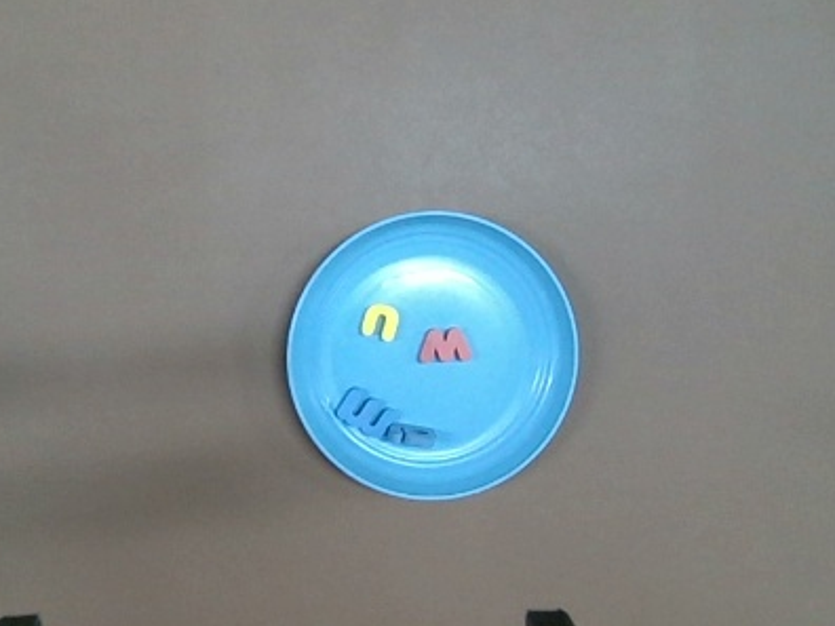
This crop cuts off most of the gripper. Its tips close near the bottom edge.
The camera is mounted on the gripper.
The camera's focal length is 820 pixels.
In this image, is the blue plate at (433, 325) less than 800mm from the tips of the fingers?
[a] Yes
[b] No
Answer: [a] Yes
